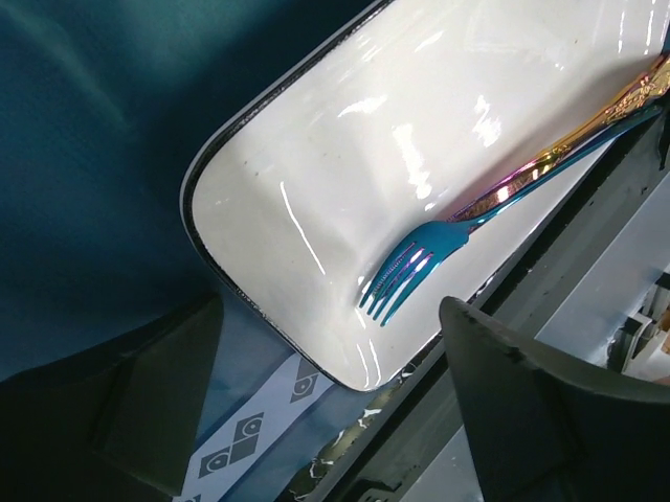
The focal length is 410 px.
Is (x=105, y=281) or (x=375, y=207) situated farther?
(x=375, y=207)

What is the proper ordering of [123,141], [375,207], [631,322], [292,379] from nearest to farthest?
1. [123,141]
2. [375,207]
3. [292,379]
4. [631,322]

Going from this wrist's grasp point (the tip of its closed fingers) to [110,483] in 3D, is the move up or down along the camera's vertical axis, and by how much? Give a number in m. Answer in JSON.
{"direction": "down", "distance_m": 0.026}

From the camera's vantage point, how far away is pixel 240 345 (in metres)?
0.17

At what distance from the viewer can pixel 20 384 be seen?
69 mm

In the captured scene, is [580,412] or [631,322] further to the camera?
[631,322]

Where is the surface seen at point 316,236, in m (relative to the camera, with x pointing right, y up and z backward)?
(-0.007, 0.007, -0.154)

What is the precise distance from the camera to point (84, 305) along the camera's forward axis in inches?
4.88

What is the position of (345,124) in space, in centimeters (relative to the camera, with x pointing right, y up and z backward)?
(0.3, 4.4, -13.7)

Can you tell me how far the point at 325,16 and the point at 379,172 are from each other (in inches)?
2.23

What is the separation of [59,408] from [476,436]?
0.335 feet

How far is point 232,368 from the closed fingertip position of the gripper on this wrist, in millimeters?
59

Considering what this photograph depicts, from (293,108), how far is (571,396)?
9.9 cm

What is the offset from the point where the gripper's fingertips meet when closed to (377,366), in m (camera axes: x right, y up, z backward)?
(0.023, -0.038, -0.059)

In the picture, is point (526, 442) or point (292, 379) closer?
point (526, 442)

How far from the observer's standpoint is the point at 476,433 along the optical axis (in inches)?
4.54

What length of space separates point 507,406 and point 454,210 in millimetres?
120

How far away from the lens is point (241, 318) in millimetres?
166

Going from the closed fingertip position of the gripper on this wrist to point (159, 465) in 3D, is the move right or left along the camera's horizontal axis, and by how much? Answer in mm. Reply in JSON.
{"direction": "left", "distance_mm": 42}

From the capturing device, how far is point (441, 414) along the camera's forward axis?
0.36 metres

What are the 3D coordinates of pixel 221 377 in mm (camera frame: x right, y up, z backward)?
(-49, -52, -174)

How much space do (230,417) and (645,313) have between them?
0.91 meters

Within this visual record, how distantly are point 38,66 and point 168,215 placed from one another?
0.161 ft

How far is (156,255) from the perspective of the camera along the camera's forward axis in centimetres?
13.1

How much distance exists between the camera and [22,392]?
6.0 cm

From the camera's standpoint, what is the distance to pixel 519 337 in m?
0.10

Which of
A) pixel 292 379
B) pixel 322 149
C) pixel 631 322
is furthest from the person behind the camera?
pixel 631 322
